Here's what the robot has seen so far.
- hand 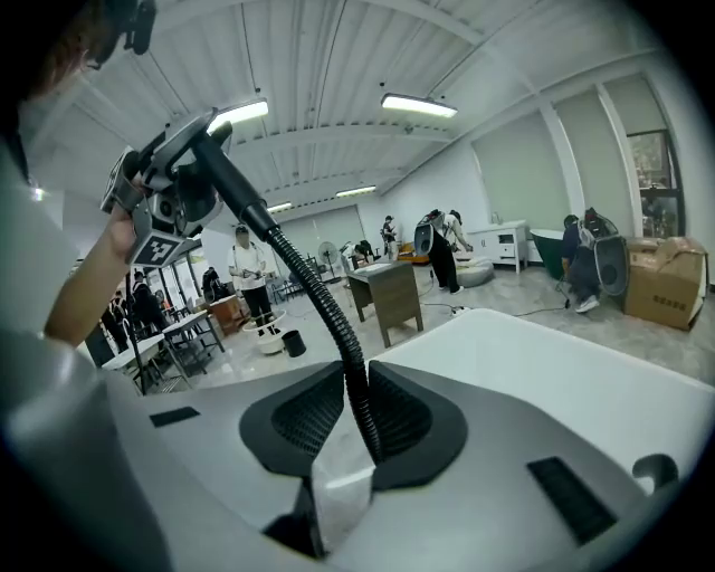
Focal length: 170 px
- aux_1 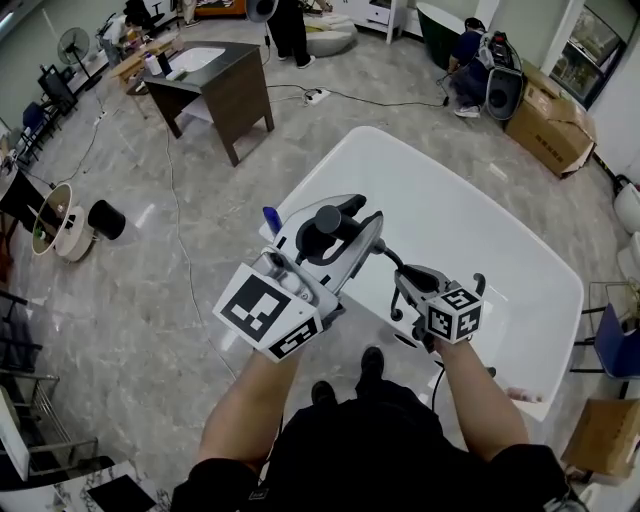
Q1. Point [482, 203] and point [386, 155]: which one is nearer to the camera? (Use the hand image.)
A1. Point [482, 203]

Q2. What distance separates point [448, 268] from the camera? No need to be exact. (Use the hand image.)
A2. Approximately 2.3 meters

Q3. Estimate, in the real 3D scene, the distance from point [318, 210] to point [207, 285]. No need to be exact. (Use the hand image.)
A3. Approximately 3.5 meters

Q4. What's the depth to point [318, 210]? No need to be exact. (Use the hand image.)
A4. Approximately 4.6 meters

